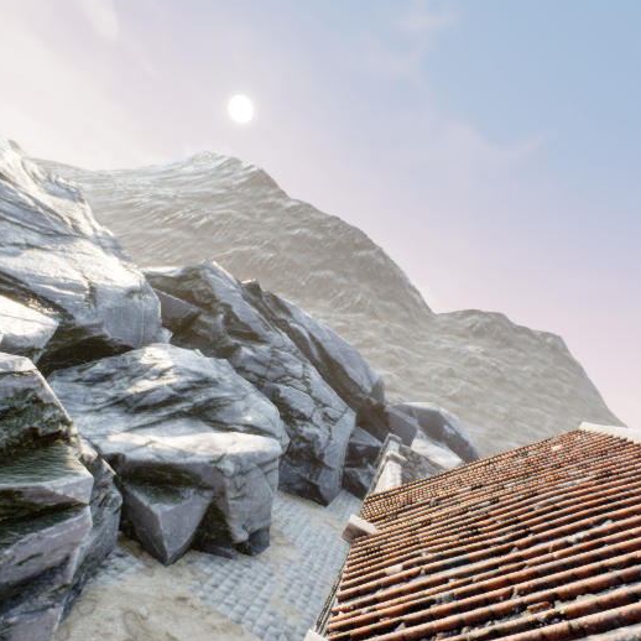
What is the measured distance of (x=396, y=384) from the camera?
186ft

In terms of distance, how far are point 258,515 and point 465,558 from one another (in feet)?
23.8

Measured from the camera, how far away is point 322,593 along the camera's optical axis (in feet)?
29.6

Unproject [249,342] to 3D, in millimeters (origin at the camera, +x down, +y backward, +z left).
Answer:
(1079, -17964, 3204)

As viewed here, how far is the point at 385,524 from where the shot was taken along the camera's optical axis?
18.0ft

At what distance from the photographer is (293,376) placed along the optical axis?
1756cm

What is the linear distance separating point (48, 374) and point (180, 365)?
3.29 m

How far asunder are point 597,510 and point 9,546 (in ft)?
18.9

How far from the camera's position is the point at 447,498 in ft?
18.9

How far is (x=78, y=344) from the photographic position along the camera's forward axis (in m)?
10.4

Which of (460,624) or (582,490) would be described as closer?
(460,624)

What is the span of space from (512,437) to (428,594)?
64.4m

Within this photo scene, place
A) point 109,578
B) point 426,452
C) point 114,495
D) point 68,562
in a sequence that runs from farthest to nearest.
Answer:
point 426,452
point 114,495
point 109,578
point 68,562

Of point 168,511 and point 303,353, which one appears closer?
point 168,511

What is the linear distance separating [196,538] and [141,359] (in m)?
5.50

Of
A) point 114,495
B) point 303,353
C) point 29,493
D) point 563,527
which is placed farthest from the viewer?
point 303,353

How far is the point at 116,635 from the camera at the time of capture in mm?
5656

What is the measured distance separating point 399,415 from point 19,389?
62.1 feet

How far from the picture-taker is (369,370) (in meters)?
23.2

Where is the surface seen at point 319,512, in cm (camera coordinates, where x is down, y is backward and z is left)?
(706, -1393, 2)

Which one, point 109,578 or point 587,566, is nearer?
point 587,566

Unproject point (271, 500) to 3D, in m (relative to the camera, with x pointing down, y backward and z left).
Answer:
(4.85, -10.27, 1.30)

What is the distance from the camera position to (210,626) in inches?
259
